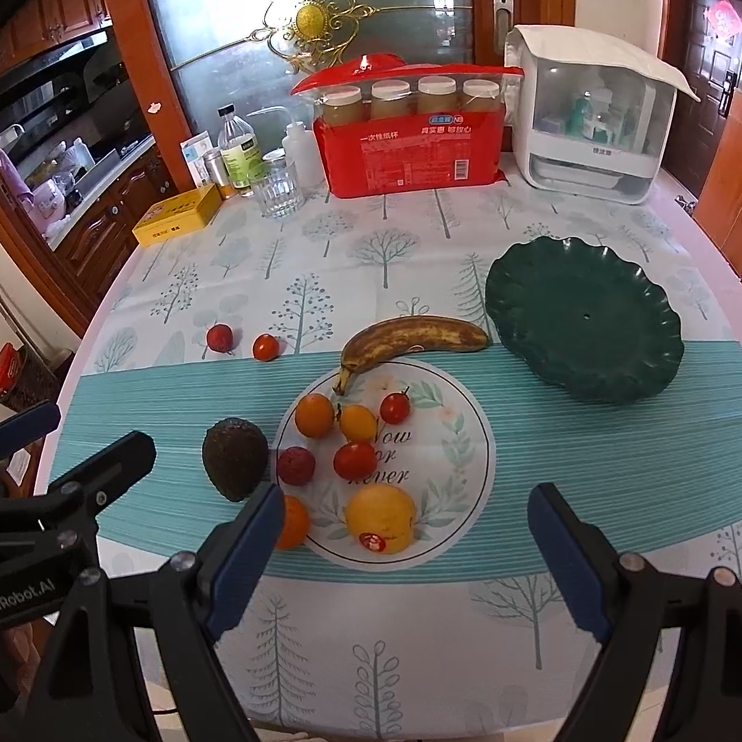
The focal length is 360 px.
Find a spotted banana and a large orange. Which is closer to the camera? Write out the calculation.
Spotted banana: pixel (411, 340), depth ≈ 34.6 cm
Large orange: pixel (380, 518), depth ≈ 24.5 cm
Compare the depths: 24.5 < 34.6
Answer: large orange
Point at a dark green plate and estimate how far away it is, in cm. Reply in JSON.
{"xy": [586, 319], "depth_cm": 36.7}
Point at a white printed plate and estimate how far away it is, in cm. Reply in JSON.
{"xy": [453, 449], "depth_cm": 31.5}
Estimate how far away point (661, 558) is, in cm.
23.9
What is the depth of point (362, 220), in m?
0.502
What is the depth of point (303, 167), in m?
0.540
